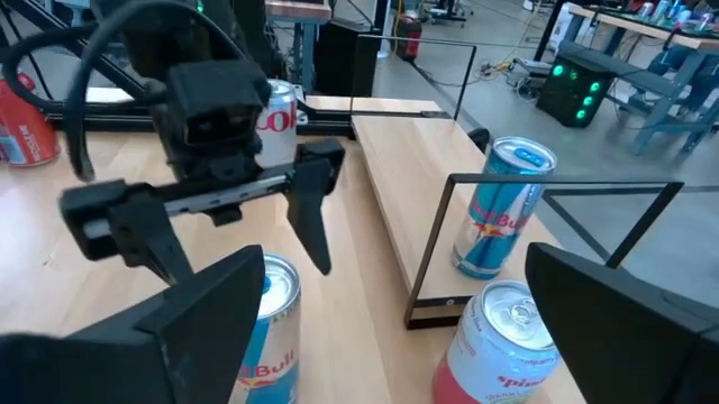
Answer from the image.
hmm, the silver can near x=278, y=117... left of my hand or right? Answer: Left.
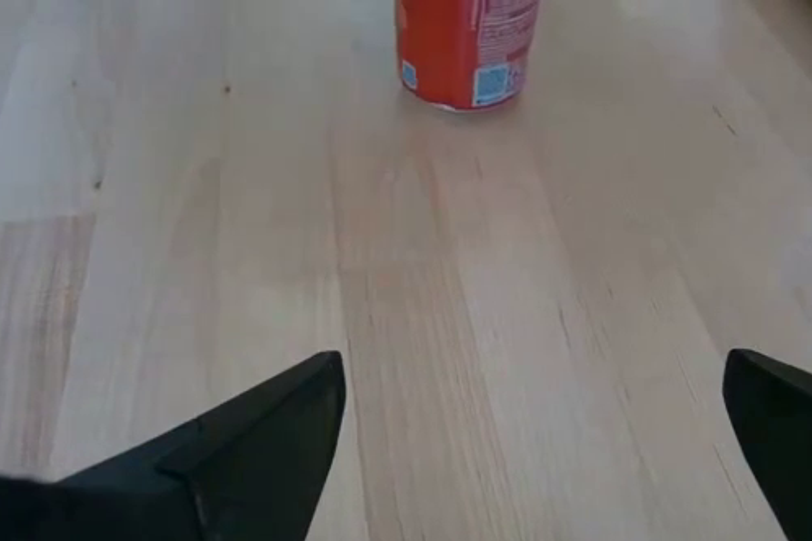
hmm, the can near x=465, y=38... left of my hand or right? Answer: Left.
